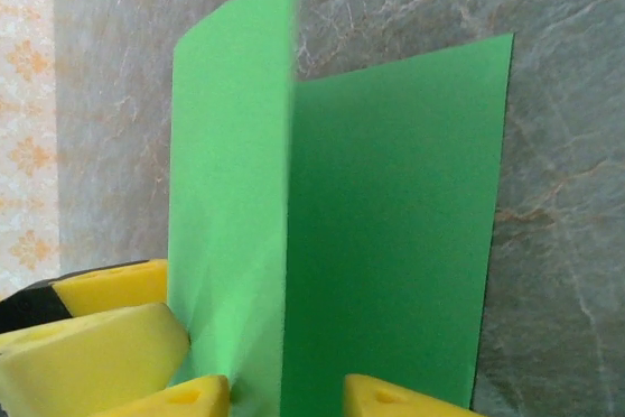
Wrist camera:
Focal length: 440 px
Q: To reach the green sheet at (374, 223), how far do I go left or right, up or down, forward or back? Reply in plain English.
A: Along the gripper's own axes, the green sheet at (374, 223) is offset from the fingertips by 24 millimetres to the right, 22 millimetres up and 40 millimetres forward.
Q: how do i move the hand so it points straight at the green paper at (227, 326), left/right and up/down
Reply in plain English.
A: To point right at the green paper at (227, 326), I need to shift 14 millimetres to the left and 9 millimetres up.
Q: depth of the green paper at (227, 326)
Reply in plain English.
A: Along the camera's viewing axis, the green paper at (227, 326) is 100 millimetres out.
